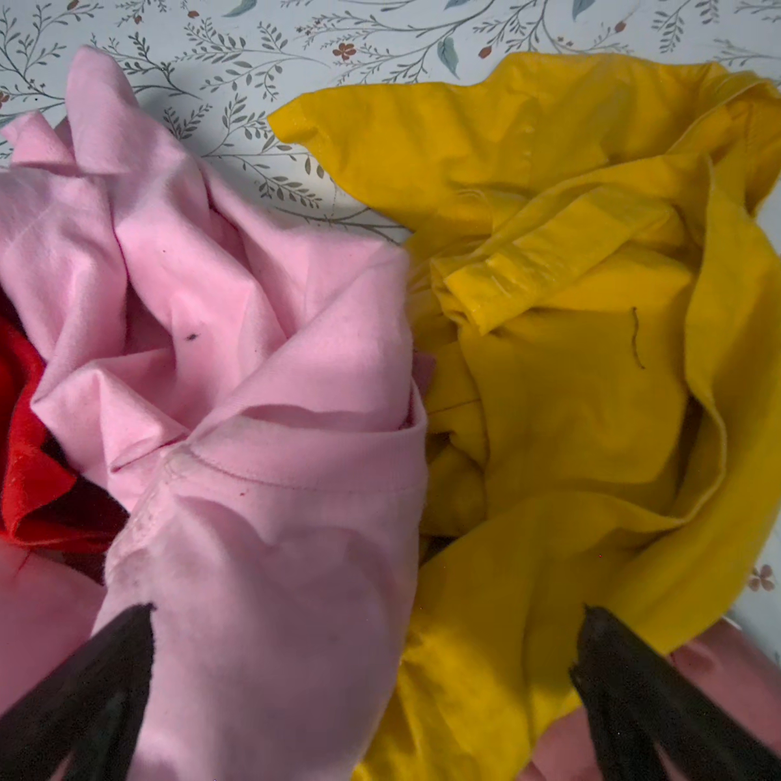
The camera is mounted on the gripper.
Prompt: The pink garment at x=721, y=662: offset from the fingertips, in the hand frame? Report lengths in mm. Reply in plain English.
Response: Reaching the pink garment at x=721, y=662 means the fingers travel 125 mm right, 63 mm down and 32 mm forward.

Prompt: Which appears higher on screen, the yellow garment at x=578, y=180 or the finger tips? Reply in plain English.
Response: The yellow garment at x=578, y=180 is higher in the picture.

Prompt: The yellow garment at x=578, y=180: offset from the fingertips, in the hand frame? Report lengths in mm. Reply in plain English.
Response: Reaching the yellow garment at x=578, y=180 means the fingers travel 98 mm right, 74 mm up and 153 mm forward.

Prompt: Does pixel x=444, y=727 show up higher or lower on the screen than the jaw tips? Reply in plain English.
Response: Pixel x=444, y=727 is lower in the picture.

